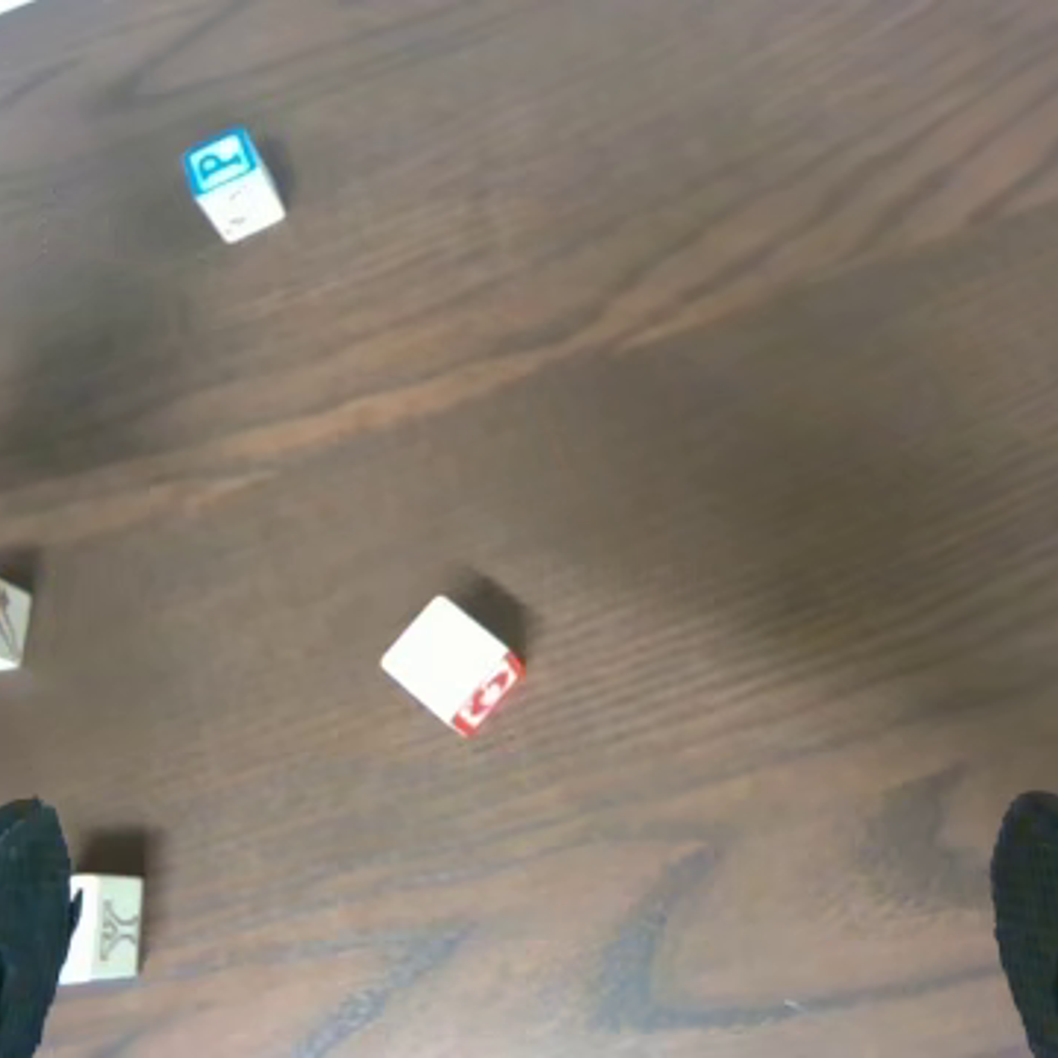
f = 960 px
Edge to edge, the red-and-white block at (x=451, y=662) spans 4cm.
